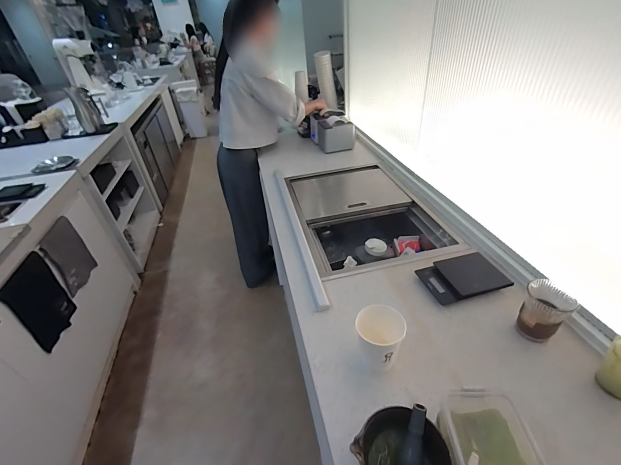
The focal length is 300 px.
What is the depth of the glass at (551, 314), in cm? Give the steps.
Edge pixels: (557, 288), (522, 336)
Actual size ≈ 12.0 cm
Size in the image = √((557 - 522)² + (336 - 288)²) = 59 px
Depth = focal length × actual size / size in the image = 300 × 12.0 / 59 = 61.0 cm
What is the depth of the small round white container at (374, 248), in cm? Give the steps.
Edge pixels: (364, 247), (387, 247)
Actual size ≈ 7.5 cm
Size in the image = 387 - 364 = 23 px
Depth = focal length × actual size / size in the image = 300 × 7.5 / 23 = 97.8 cm
